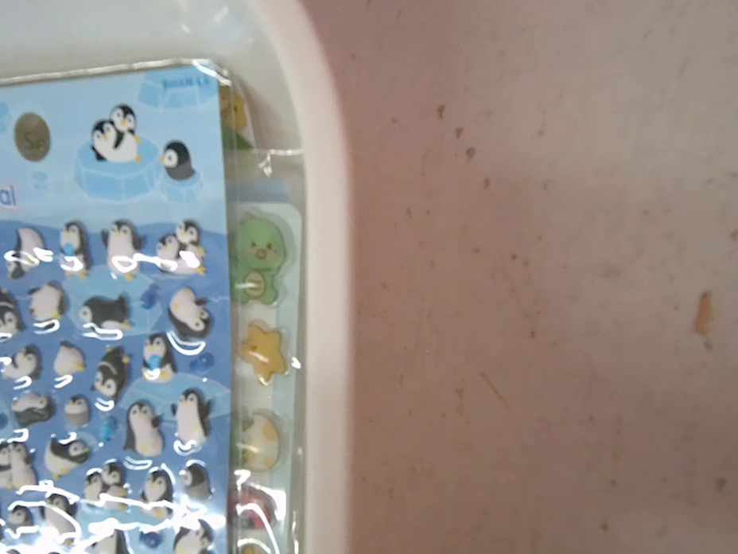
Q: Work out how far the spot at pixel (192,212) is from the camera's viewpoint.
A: Roughly 4.6 in.
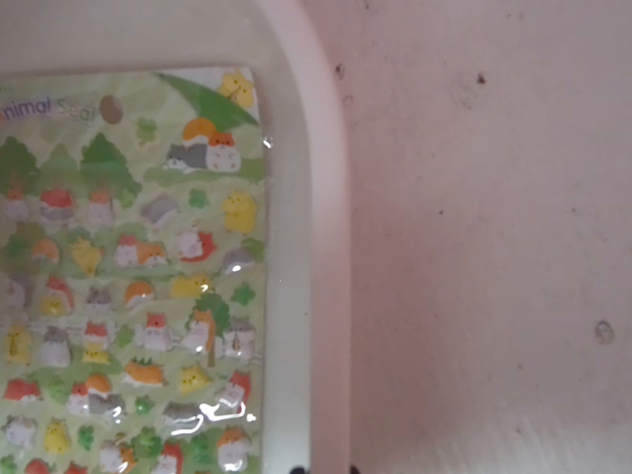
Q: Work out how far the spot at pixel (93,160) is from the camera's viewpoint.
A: Roughly 5.5 in.
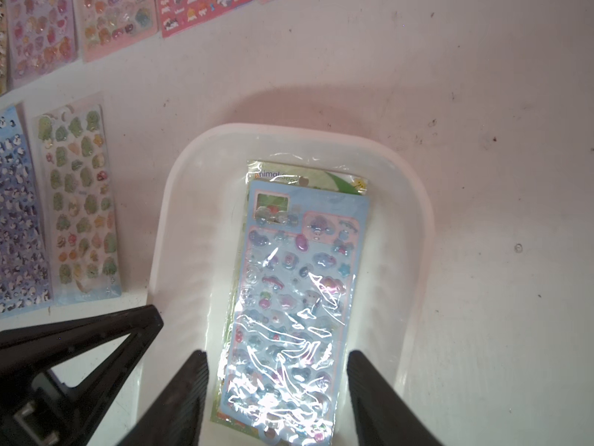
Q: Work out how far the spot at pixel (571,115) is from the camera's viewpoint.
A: Roughly 7.4 in.
